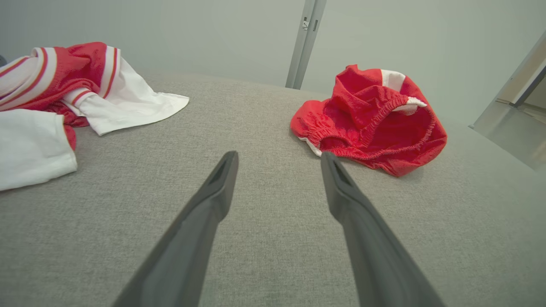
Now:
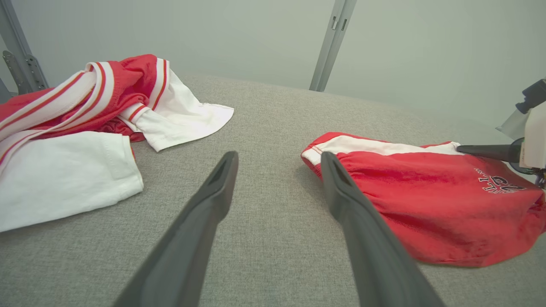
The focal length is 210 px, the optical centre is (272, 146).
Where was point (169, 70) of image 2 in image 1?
[120, 58]
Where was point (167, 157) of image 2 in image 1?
[109, 141]
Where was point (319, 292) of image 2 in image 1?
[247, 267]
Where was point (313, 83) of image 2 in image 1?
[289, 81]
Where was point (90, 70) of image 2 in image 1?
[36, 55]
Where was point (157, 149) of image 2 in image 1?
[99, 133]
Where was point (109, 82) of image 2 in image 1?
[51, 65]
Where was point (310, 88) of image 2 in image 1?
[286, 85]
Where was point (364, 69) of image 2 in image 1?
[338, 69]
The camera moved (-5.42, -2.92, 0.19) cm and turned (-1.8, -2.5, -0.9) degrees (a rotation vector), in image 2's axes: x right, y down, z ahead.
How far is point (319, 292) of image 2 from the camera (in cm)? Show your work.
Match in image 1: (247, 267)
Lens distortion: small
Without the rotation = (247, 267) rotated by (1.8, 2.5, 0.9) degrees = (255, 258)
Disparity in x = 255 - 319 = -64 px
Pixels from centre = 255 - 272 = -17 px
Depth = (focal length * move right - pixels from centre * move ahead) / disparity = (210 * (-5.42) - (-17) * 0.19) / (-64) = (-1138.2 - (-3.23)) / (-64) = -1134.97 / (-64) = 17.7 cm
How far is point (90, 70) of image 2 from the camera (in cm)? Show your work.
Match in image 1: (36, 55)
Lens distortion: too large to triangulate
Estimated depth ~ 22.9 cm
